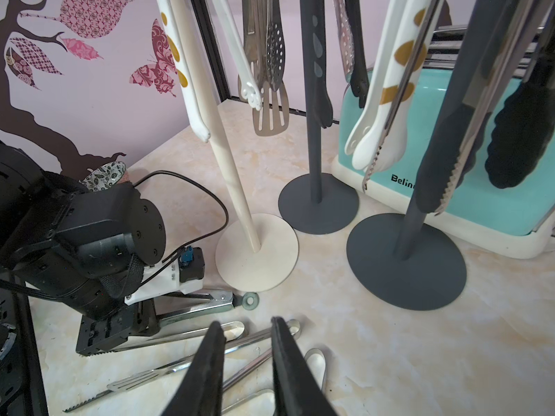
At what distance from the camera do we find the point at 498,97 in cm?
15.8

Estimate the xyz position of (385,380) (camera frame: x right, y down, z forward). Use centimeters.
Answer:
(11.1, 17.0, 27.0)

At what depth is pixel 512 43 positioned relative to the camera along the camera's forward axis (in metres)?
0.137

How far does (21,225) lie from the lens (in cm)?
16.4

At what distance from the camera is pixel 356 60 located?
0.225 metres

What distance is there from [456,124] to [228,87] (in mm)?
784

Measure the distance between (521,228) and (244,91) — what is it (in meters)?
0.338

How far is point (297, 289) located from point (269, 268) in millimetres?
51

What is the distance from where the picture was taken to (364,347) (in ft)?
0.954

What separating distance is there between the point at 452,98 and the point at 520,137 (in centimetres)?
5.7

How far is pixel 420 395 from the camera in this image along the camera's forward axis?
10.28 inches

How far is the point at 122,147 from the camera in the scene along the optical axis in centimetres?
64.1

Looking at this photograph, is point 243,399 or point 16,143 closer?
point 243,399

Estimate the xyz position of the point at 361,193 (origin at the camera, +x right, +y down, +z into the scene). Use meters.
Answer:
(0.145, -0.024, 0.437)

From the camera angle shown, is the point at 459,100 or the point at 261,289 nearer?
the point at 459,100

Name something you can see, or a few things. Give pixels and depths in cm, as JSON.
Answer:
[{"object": "rack bases", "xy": [405, 266], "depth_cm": 34.2}]

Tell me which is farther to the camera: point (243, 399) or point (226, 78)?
point (226, 78)

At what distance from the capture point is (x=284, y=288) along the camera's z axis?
0.345 metres
